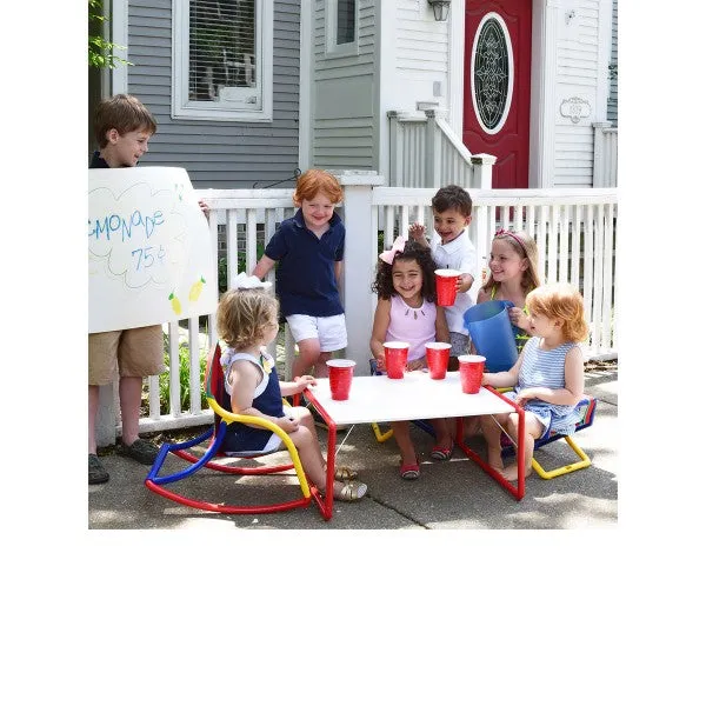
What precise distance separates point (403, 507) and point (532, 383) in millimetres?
854

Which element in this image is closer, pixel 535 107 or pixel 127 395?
pixel 127 395

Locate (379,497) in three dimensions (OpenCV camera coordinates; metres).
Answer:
(0.11, 0.60, 4.36)

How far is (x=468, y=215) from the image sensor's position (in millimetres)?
5387

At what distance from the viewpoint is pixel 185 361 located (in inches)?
235

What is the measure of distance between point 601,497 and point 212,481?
165cm

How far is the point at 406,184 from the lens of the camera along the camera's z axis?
10.7m

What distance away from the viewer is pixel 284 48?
11391 mm

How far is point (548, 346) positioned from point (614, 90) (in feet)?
32.4

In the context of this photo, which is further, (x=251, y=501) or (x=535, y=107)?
(x=535, y=107)

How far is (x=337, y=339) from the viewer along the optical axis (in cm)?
520

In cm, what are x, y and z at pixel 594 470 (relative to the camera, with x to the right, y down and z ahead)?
(109, 53, 473)

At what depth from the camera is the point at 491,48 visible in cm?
1180

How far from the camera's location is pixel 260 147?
11359 mm

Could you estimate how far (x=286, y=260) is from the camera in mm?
5082

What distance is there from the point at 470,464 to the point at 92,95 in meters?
8.31

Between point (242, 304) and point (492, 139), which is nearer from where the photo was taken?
point (242, 304)

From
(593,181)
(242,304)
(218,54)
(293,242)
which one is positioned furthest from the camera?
(593,181)

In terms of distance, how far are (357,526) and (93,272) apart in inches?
60.1

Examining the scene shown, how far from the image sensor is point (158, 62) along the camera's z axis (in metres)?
10.5

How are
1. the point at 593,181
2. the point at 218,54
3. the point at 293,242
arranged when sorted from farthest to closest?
the point at 593,181 → the point at 218,54 → the point at 293,242

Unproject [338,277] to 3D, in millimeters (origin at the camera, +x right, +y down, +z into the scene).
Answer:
(-75, -386, 5340)

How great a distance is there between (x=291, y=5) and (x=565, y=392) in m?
8.00
